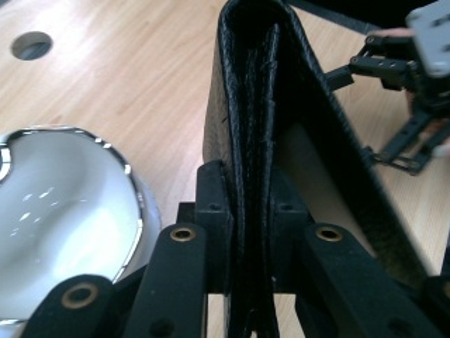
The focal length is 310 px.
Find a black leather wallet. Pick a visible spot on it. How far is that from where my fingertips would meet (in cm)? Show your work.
Where the fingertips would meet: pixel (232, 189), depth ≈ 11.4 cm
Black leather wallet: pixel (311, 142), depth ≈ 10.9 cm
Forward = object depth - fingertip depth = 10.9 - 11.4 = -0.5 cm
Right of the fingertips ≈ 2.8 cm
Down from the fingertips ≈ -1.7 cm
Distance = √(forward² + right² + down²) = √((-0.5)² + 2.8² + (-1.7)²) = 3.3 cm
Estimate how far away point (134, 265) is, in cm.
21.4
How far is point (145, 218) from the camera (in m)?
0.220
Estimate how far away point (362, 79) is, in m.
0.376
